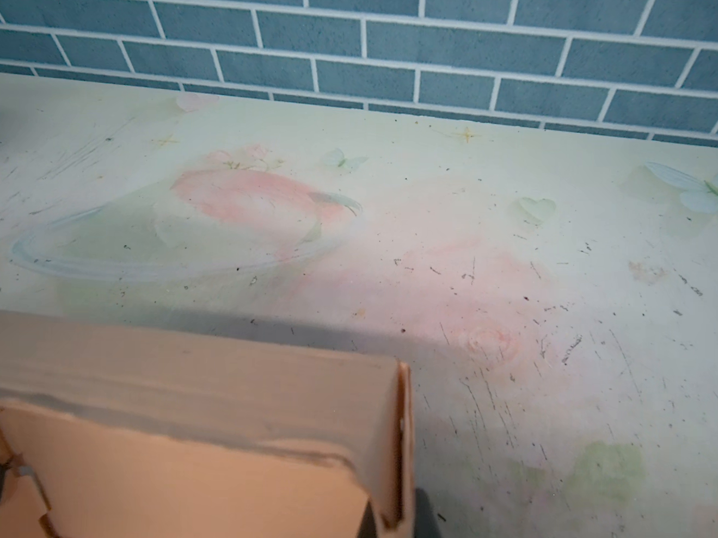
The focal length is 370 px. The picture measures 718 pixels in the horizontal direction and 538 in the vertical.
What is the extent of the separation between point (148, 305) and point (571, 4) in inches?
18.47

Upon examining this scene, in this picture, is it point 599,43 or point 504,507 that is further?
point 599,43

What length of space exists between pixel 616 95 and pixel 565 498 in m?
0.42

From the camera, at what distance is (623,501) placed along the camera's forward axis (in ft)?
0.56

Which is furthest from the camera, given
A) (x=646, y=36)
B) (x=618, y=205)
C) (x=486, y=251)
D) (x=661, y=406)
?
(x=646, y=36)

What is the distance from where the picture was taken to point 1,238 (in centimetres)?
33.0

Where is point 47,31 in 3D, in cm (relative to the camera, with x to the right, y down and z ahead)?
(-40.5, -28.6, 54.1)

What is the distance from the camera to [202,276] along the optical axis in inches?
11.50

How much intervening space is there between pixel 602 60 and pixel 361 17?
0.885 feet

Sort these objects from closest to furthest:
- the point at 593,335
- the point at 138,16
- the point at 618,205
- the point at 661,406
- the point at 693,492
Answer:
the point at 693,492, the point at 661,406, the point at 593,335, the point at 618,205, the point at 138,16

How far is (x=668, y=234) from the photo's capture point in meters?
0.31

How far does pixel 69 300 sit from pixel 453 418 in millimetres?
278

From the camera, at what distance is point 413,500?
8.3 centimetres

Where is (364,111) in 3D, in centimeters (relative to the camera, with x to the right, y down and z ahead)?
(1.0, -18.4, 48.2)

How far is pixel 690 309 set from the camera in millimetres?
253

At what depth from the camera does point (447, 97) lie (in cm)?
46.2

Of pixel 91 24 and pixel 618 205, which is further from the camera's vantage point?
pixel 91 24

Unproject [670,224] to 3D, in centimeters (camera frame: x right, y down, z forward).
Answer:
(28.8, -3.8, 31.8)

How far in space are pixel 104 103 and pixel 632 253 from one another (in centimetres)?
61.4

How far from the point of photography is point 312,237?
319 millimetres

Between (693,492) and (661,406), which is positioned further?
(661,406)

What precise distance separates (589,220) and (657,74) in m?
0.20

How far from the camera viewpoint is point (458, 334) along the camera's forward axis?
24.5cm
